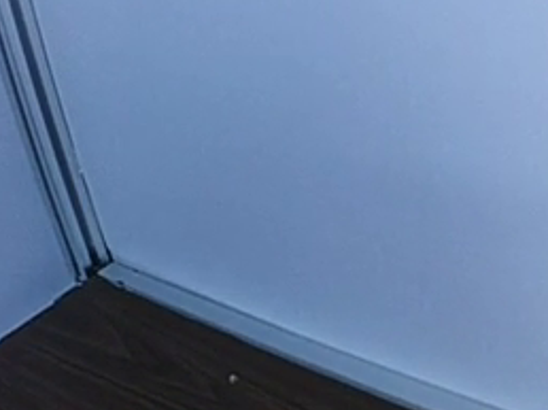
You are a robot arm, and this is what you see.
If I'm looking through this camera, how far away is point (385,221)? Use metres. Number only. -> 0.394
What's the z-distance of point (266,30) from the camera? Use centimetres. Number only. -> 39.1
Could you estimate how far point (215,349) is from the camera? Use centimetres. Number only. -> 48.0
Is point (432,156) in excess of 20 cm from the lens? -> Yes
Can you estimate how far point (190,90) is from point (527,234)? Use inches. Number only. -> 9.2
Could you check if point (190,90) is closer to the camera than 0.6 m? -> Yes
